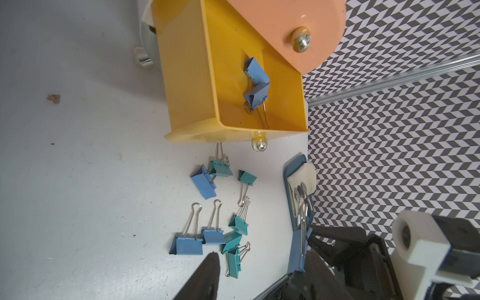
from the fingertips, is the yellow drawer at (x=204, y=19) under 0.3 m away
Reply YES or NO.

YES

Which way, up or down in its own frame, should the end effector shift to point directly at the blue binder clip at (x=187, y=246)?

down

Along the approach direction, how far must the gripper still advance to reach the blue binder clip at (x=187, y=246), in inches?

around 5.0 in

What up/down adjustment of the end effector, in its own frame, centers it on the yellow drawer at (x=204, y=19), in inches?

4.7 in up

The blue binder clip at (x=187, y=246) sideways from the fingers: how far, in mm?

111 mm left

